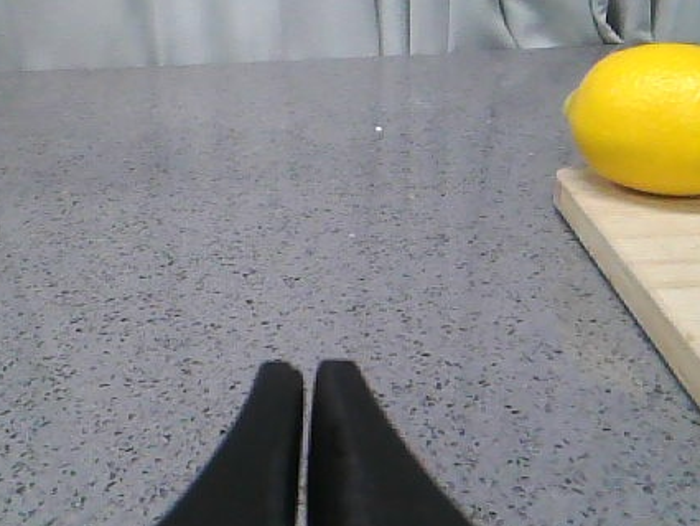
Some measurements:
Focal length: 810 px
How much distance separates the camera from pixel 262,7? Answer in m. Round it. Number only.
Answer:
0.67
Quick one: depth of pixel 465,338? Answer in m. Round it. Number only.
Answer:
0.30
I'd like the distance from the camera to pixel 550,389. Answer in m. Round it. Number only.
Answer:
0.27
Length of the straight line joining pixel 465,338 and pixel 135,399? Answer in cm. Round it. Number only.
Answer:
12
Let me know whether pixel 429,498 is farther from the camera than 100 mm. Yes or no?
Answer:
No.
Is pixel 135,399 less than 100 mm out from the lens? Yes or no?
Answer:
No.
